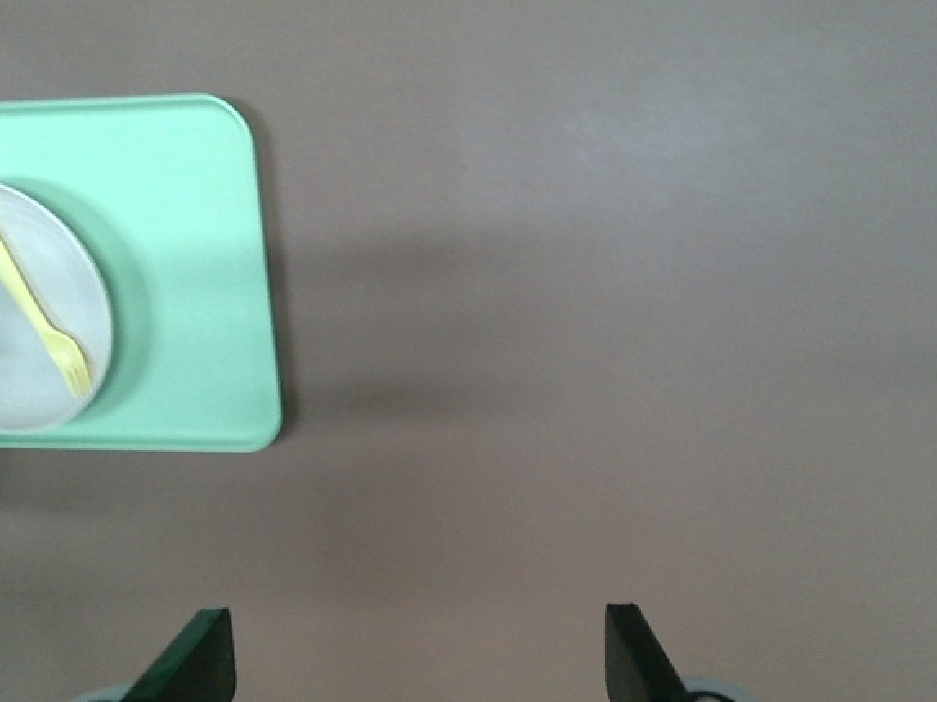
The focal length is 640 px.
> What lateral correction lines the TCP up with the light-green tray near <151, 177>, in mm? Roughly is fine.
214 millimetres to the left, roughly.
